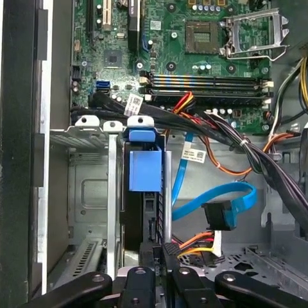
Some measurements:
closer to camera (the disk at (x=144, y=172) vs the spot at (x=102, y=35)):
disk at (x=144, y=172)
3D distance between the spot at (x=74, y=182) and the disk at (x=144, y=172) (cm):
17.3
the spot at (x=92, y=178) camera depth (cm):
31.1
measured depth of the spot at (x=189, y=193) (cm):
32.4
